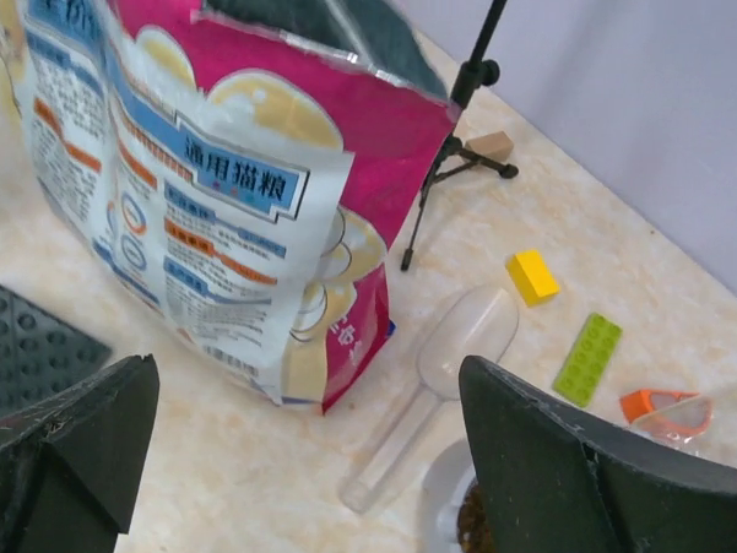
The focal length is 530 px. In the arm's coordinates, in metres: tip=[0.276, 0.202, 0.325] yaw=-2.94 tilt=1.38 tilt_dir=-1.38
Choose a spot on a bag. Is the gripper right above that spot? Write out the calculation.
Bag: at (233, 150)
Going straight down, the gripper lands at: (269, 516)
Gap right in the picture ≈ -0.030 m
Gap up in the picture ≈ 0.109 m
Picture right, in the arm's axes = (cos(yaw), sin(yaw)) = (cos(-2.94), sin(-2.94)) = (-0.980, -0.200)
Picture up, in the arm's axes = (-sin(yaw), cos(yaw)) = (0.200, -0.980)
Move = gap right × picture right + gap up × picture up = -0.030 × (-0.980, -0.200) + 0.109 × (0.200, -0.980) = (0.051, -0.101) m
Goal = tip + move = (0.276, 0.202) + (0.051, -0.101) = (0.327, 0.101) m
Distance to move = √(0.051² + (-0.101)²) = 0.113 m
Lined up (within 0.02 m)? 0.113 ≥ 0.02, so no
